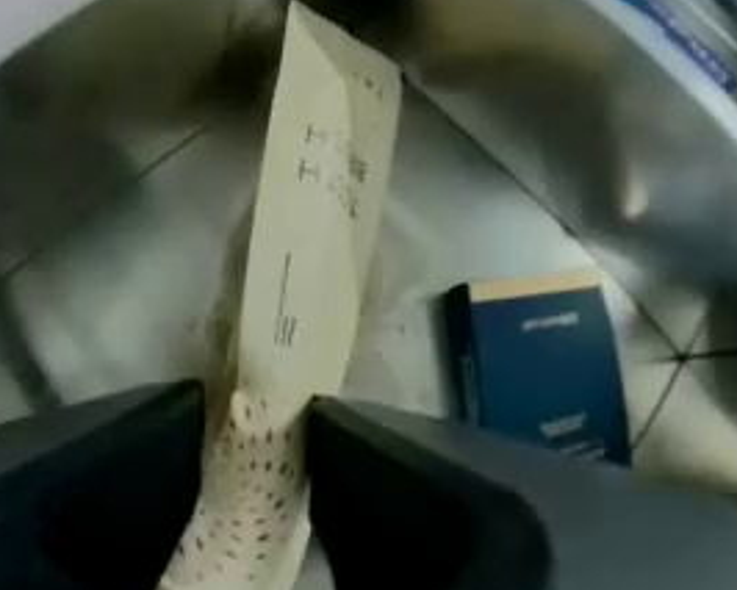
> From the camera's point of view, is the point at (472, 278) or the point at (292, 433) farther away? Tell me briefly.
I'd go with the point at (472, 278).
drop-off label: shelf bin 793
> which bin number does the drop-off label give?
bin 793
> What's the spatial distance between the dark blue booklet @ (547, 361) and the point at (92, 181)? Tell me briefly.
Roughly 154 millimeters.
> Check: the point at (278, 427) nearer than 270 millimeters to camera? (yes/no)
yes
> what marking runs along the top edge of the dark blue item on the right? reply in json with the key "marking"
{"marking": "pale tan band"}
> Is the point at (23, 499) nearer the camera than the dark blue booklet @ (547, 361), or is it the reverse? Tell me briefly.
The point at (23, 499), by the look of it.
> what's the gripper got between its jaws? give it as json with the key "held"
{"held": "long cream paper-like packet"}
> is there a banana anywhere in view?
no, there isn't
